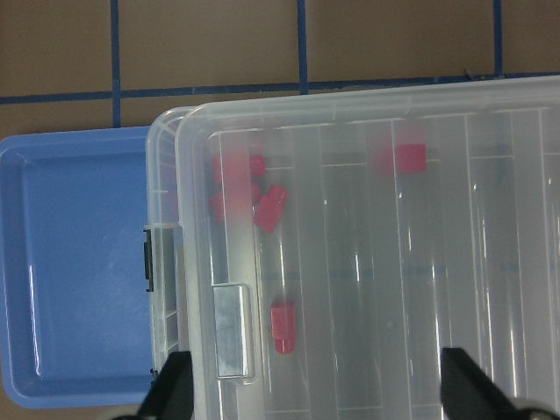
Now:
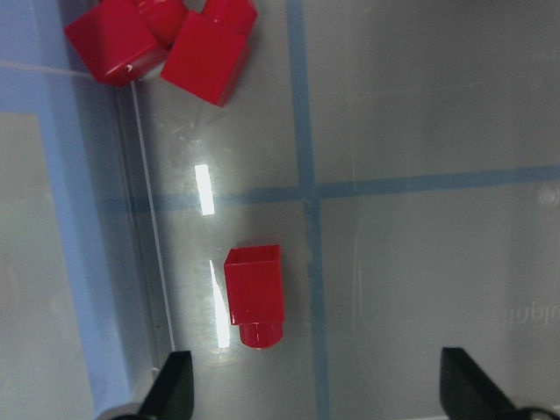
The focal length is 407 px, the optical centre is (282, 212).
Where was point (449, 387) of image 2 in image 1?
on the gripper
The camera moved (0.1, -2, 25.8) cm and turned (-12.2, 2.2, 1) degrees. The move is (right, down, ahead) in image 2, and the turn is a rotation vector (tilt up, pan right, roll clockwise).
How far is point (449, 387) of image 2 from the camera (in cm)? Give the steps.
Same point in image 1: it moves with the camera, so can't triangulate
Estimated depth ≈ 13.7 cm
